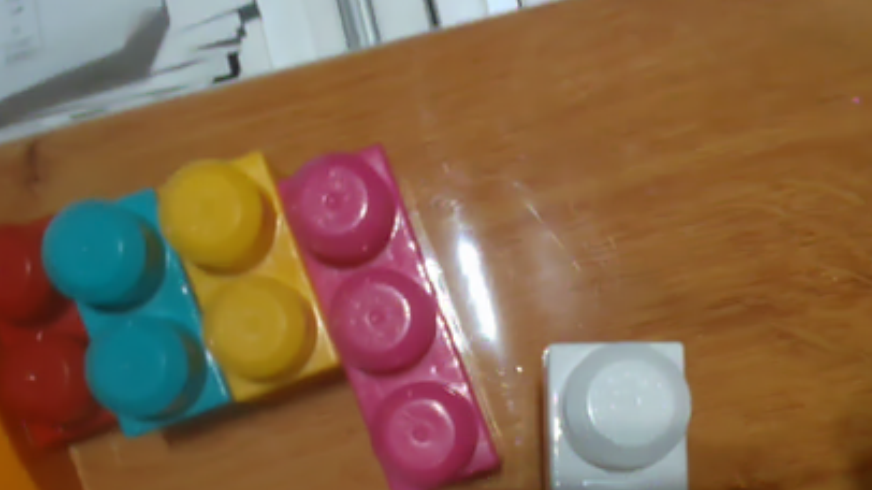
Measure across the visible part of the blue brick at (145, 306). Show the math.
True size ≈ 3.0 cm
Endpoints: (86, 328), (189, 290)
Apparent size = √((189 - 86)² + (328 - 290)²) = 110 px
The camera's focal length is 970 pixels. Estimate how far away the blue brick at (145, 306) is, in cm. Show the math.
Distance from the camera = focal length × true size / apparent size = 970 × 3.0 / 110 = 26.5 cm
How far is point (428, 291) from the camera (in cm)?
25.4
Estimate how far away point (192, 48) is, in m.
0.300
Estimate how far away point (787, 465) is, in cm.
29.6
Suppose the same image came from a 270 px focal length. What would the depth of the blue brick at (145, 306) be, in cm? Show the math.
Distance from the camera = focal length × true size / apparent size = 270 × 3.0 / 110 = 7.4 cm
